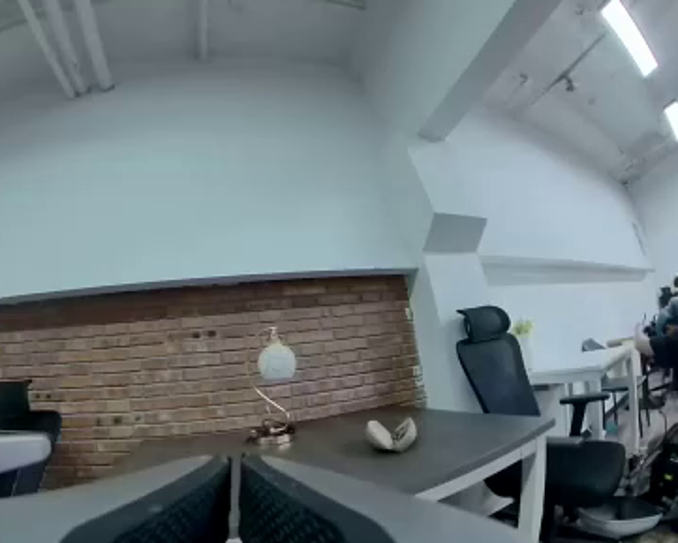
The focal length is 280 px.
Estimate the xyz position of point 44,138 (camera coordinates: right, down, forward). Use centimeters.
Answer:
(-160.0, -89.2, 102.4)

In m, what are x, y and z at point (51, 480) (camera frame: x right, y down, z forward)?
(-1.183, 0.903, 0.594)

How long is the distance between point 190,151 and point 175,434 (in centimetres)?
141.3

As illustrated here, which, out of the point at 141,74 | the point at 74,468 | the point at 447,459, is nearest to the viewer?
the point at 447,459

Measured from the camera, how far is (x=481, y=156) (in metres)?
2.31

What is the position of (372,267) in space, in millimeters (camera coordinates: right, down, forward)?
(167, -19, 1461)

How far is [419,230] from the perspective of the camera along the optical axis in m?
1.54

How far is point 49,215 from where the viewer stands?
0.90 m

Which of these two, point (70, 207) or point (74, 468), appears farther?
point (70, 207)

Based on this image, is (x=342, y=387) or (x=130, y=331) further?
(x=342, y=387)

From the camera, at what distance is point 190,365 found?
1.06 meters

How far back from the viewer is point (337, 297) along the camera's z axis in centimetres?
147.5

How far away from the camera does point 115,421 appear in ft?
2.73

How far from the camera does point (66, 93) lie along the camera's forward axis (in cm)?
114.1

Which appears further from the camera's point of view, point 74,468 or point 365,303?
point 365,303

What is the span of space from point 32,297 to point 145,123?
3.723 ft

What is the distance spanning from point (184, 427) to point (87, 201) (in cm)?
118.4

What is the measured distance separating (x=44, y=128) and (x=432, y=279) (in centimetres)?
239.7

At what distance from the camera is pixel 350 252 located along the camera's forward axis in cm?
143.9

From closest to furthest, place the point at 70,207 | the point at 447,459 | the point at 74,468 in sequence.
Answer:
the point at 447,459 < the point at 74,468 < the point at 70,207

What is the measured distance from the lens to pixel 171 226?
1.13 meters

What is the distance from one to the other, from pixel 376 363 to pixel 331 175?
102.2 centimetres

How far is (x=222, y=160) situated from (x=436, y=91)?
1181 mm
